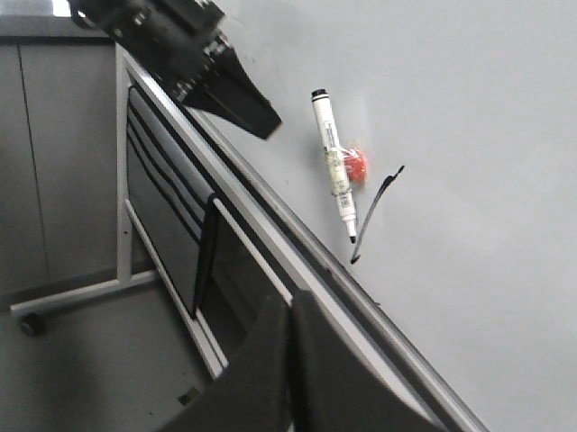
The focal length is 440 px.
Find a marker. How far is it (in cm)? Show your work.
Location: (321, 103)
Endpoints: (318, 90), (353, 242)
Apparent size = √((353 - 318)² + (242 - 90)²) = 156 px
True size ≈ 13.1 cm
Distance from the camera = focal length · true size / apparent size = 440 · 13.1 / 156 = 36.9 cm
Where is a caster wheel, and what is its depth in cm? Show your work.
Location: (32, 324)
Endpoints: (28, 315), (37, 335)
Apparent size = √((37 - 28)² + (335 - 315)²) = 22 px
True size ≈ 5.7 cm
Distance from the camera = focal length · true size / apparent size = 440 · 5.7 / 22 = 114.0 cm
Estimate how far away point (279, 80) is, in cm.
44.9
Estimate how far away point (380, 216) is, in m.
0.367
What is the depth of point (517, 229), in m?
0.272
